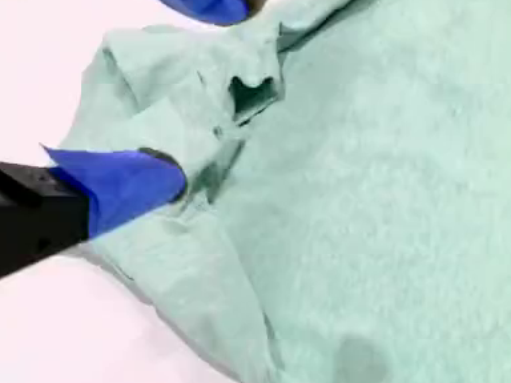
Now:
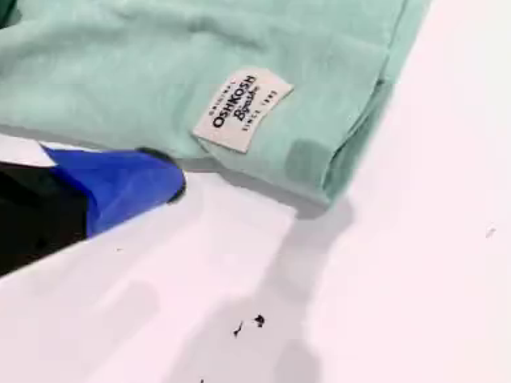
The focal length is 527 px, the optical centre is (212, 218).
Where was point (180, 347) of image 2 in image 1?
out of view
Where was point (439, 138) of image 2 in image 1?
out of view
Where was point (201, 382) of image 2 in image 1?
out of view
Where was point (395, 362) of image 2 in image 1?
out of view
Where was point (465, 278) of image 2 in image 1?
out of view
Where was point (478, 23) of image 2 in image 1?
out of view
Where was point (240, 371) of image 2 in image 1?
out of view
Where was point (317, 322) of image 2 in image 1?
out of view
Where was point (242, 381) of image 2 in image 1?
out of view
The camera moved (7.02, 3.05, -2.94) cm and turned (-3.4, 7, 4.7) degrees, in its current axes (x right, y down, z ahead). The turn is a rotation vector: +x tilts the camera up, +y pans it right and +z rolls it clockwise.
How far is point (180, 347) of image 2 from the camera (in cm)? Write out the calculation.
In image 1: out of view, so can't triangulate
Estimated depth ~ 14.4 cm
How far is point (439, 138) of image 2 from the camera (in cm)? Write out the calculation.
In image 1: out of view, so can't triangulate
Estimated depth ~ 12.6 cm
